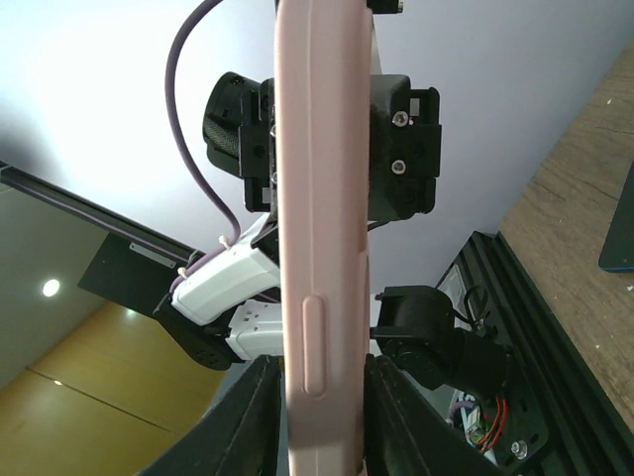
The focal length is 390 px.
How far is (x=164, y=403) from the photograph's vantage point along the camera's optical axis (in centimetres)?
308.7

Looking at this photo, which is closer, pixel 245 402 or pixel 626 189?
pixel 245 402

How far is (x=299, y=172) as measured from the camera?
0.201ft

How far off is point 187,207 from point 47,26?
0.35 m

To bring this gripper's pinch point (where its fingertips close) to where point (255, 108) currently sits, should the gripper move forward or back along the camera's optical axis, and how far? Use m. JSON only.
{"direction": "forward", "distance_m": 0.108}

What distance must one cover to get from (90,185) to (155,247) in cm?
16.7

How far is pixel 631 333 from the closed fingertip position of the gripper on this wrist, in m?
0.32

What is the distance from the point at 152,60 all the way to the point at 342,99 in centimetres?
65.1

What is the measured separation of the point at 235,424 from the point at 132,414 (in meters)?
3.53

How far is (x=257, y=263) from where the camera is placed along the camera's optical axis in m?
0.36

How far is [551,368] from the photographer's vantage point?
361 mm

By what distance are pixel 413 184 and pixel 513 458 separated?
30.1 centimetres

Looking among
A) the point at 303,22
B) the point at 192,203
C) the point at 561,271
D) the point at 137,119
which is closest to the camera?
the point at 303,22

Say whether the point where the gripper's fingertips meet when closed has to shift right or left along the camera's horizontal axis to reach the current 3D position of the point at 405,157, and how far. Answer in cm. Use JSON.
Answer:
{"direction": "right", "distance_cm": 4.4}

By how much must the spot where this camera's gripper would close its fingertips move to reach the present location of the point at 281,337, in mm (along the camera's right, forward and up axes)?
(-40, 354, -81)

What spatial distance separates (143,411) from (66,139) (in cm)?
293.5

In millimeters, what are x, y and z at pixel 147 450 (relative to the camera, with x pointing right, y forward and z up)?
(-1278, 2910, -1617)

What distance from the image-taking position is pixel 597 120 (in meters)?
0.46

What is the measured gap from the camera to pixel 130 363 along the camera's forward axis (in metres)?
3.15

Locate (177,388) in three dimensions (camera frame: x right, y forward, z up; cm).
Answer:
(-113.0, 316.2, -123.6)

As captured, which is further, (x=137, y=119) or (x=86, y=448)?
(x=86, y=448)

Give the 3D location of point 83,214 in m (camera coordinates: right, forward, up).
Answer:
(-0.450, 0.745, 0.045)

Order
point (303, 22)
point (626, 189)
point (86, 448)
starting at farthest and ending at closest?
point (86, 448)
point (626, 189)
point (303, 22)

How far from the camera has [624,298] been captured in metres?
0.32

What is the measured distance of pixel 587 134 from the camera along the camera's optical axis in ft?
1.53

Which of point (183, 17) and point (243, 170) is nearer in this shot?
point (243, 170)

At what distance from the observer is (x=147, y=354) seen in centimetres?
321.7
